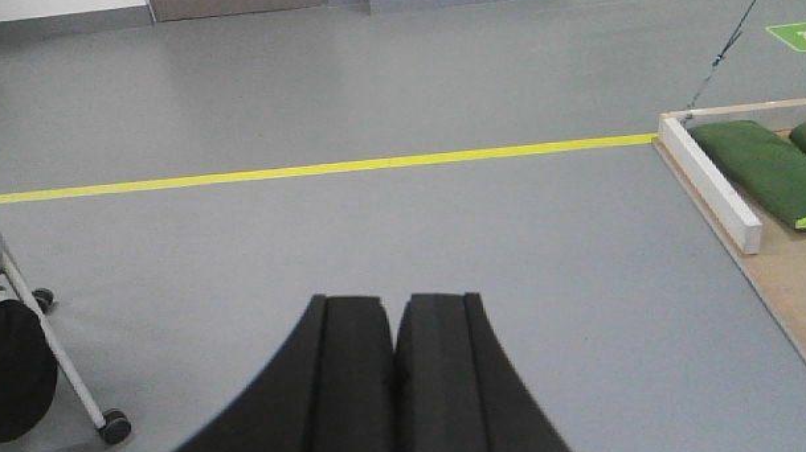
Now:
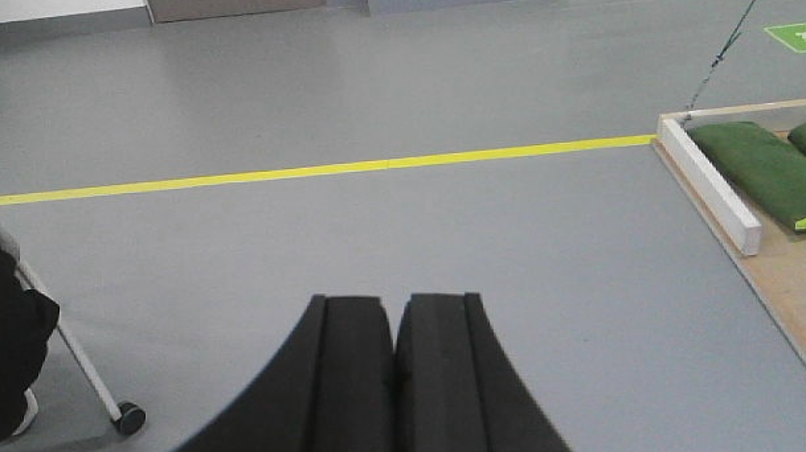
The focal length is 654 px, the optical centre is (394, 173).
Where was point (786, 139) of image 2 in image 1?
[787, 138]
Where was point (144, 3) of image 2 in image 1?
[146, 2]
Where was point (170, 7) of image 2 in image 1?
[171, 6]
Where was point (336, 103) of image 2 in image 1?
[337, 102]
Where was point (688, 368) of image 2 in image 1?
[688, 366]
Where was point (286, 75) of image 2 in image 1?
[287, 74]
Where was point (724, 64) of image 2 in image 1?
[725, 63]
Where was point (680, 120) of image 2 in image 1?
[681, 119]
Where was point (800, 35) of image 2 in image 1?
[801, 34]
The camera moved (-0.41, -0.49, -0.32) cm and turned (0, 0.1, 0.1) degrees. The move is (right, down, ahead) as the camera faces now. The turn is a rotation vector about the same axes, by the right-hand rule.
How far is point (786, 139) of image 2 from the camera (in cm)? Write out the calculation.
Same point in image 1: (787, 138)
Lens distortion: small
Without the rotation = (787, 138) rotated by (0, -0.1, -0.1) degrees = (785, 137)
Shift in y = 137 - 139 = -2 px, too small to triangulate
Depth ≈ 172.7 cm
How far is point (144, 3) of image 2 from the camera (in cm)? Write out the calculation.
Same point in image 1: (146, 2)
Lens distortion: small
Without the rotation = (146, 2) rotated by (0, -0.1, -0.1) degrees = (144, 2)
Shift in y = 2 - 3 = -1 px, too small to triangulate
Depth ≈ 340.5 cm
